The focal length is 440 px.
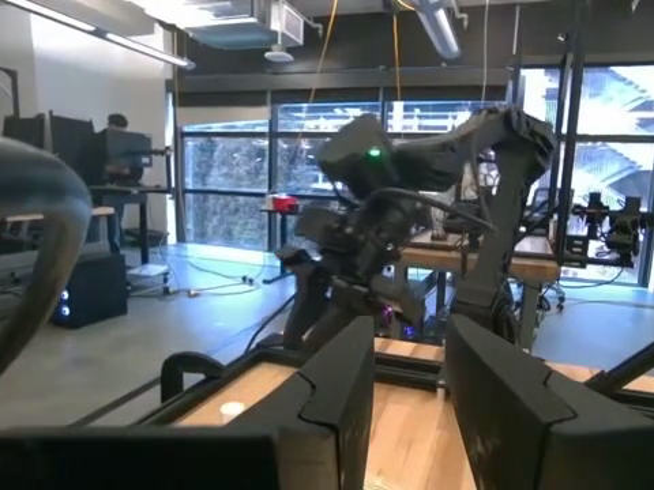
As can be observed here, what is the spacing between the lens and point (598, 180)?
3941 mm

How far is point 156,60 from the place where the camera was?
211.27 inches

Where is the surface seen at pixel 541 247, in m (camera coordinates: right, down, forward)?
(1.073, 0.010, 2.104)

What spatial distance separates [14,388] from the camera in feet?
8.387

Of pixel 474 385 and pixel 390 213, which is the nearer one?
pixel 474 385

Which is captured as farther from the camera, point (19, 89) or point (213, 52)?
point (213, 52)

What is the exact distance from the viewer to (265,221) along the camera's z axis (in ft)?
17.433

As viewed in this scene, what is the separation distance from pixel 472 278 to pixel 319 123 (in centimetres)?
458.0

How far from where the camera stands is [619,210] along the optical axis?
6.071ft

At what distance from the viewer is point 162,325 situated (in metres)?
3.583

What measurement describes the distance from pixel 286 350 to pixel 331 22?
4699 millimetres

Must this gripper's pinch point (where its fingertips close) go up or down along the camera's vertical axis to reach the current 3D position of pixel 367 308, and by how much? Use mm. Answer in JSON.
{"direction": "down", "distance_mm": 40}

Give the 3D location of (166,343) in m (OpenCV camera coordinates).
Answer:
(-1.109, 0.693, 3.205)

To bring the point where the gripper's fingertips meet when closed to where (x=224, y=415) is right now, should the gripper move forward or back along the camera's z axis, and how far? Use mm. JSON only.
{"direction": "forward", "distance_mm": 321}

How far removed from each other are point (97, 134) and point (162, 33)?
1.835 m

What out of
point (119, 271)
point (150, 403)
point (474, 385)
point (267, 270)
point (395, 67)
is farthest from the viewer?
point (267, 270)

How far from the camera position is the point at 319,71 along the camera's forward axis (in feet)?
16.074

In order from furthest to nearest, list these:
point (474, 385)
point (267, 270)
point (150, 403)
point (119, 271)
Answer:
point (267, 270) → point (119, 271) → point (150, 403) → point (474, 385)

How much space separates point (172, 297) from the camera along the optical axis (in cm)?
435.3

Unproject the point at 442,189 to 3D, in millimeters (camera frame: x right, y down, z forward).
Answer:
(129, -62, 484)

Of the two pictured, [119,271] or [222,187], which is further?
[222,187]

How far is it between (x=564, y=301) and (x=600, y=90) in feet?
6.564

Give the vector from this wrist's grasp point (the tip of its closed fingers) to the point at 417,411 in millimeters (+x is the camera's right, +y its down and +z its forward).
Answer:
(102, 208, 482)

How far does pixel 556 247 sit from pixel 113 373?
8.427 feet

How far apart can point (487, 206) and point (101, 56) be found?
5355 mm

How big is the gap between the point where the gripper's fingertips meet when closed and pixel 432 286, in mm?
2858

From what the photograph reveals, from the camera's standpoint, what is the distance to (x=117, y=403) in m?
2.400
